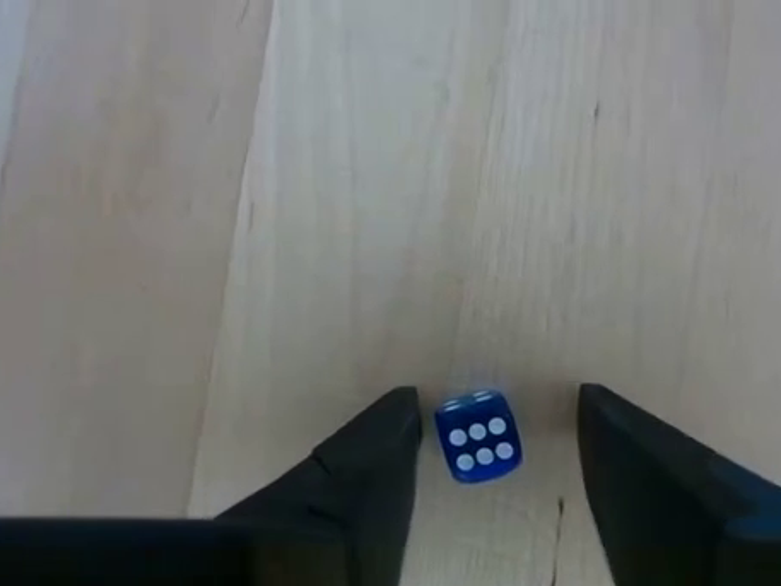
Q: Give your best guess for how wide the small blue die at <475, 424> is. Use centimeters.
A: Something like 1.3 centimeters.
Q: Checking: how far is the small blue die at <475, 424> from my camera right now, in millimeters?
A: About 99 millimeters.
